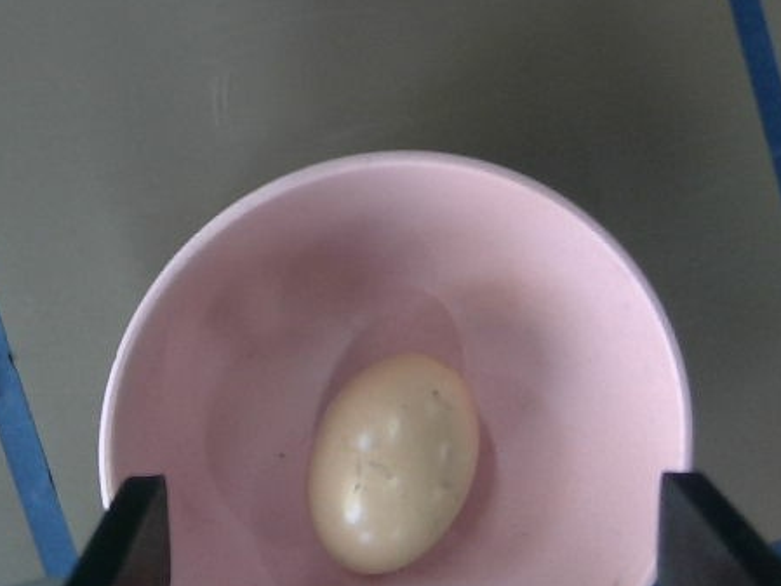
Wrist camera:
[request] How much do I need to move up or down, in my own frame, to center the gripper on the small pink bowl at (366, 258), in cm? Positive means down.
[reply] -3.6
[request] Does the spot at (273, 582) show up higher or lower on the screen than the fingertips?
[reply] lower
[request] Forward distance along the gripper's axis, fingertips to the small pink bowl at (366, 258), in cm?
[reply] 6.3
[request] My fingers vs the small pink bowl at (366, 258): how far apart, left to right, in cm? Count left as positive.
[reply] 0.7
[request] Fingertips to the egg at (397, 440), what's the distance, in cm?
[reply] 4.5
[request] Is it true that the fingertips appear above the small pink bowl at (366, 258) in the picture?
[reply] no
